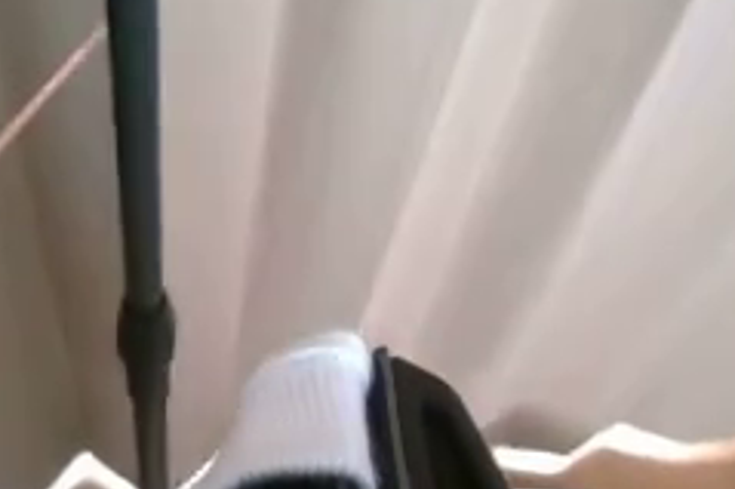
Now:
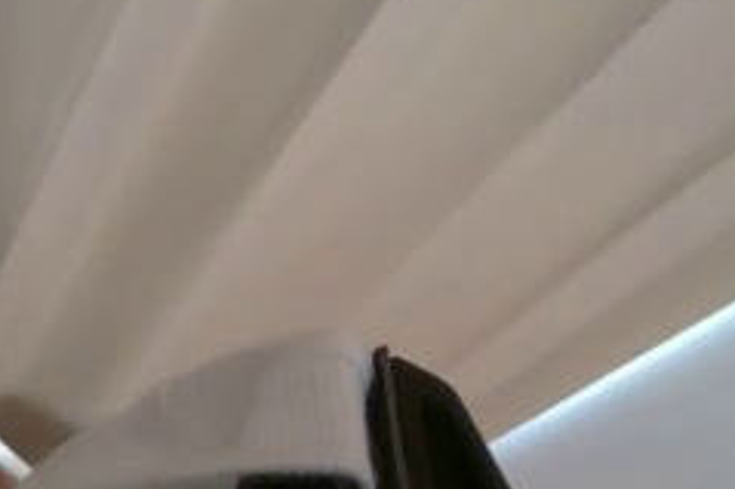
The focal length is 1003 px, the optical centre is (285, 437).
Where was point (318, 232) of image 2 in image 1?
[659, 193]
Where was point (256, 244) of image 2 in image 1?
[601, 216]
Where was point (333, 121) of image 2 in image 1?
[664, 78]
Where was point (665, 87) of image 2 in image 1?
out of view
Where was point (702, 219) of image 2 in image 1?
out of view
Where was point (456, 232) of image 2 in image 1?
out of view
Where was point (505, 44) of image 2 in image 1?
out of view
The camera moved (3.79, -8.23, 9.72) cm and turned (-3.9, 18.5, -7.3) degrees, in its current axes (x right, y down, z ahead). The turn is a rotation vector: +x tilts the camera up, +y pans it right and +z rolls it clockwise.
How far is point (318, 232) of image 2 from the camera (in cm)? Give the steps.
Match in image 1: (659, 193)
Lens distortion: small
With the camera's turn undone = (659, 193) rotated by (3.9, -18.5, 7.3) degrees = (353, 166)
Shift in y = 166 - 232 = -66 px
Pixels from centre = 166 - 437 = -271 px
Depth = (focal length * move down - pixels from centre * move ahead) / shift = (1003 * (-8.23) - (-271) * 9.72) / (-66) = (-8254.69 - (-2634.12)) / (-66) = -5620.57 / (-66) = 85.2 cm
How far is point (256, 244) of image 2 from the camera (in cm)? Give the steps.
Match in image 1: (601, 216)
Lens distortion: small
With the camera's turn undone = (601, 216) rotated by (3.9, -18.5, 7.3) degrees = (299, 177)
Shift in y = 177 - 244 = -67 px
Pixels from centre = 177 - 437 = -260 px
Depth = (focal length * move down - pixels from centre * move ahead) / shift = (1003 * (-8.23) - (-260) * 9.72) / (-67) = (-8254.69 - (-2527.2)) / (-67) = -5727.49 / (-67) = 85.5 cm
